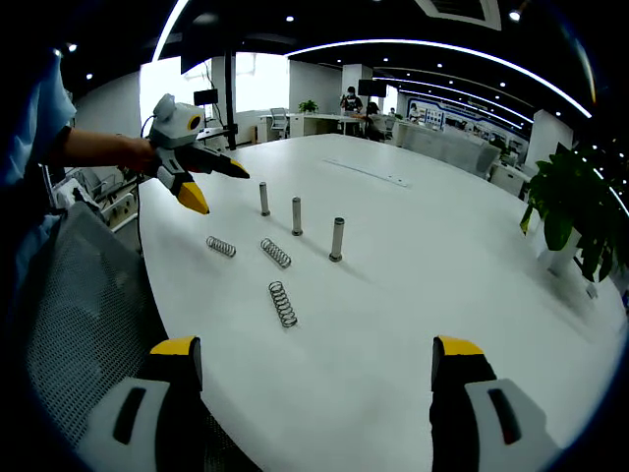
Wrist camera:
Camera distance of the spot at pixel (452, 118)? 183.3 in
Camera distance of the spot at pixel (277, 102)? 166.8 in
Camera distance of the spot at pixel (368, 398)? 5.2 in
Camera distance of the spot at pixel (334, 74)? 185.0 in
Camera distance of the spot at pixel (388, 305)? 8.3 in
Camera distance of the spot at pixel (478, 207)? 17.6 in
